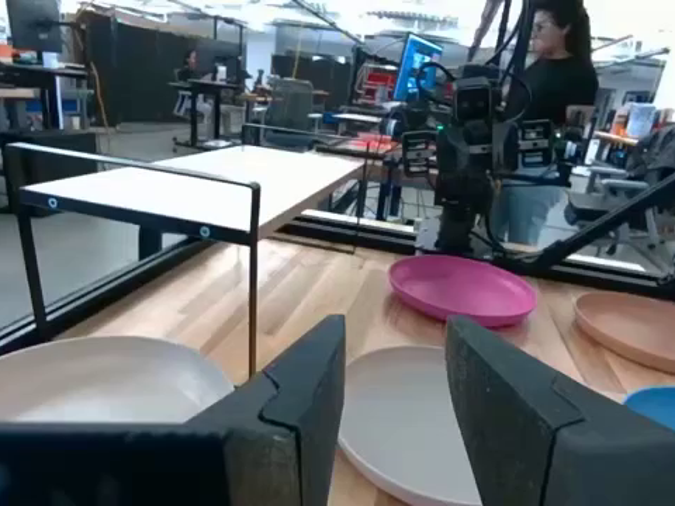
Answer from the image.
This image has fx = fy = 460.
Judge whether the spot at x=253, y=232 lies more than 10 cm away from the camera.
Yes
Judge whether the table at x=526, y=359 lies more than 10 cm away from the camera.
No
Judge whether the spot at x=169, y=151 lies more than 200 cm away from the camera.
Yes
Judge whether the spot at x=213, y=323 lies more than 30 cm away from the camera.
Yes
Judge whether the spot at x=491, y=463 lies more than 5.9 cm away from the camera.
Yes
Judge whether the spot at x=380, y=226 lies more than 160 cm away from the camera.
No
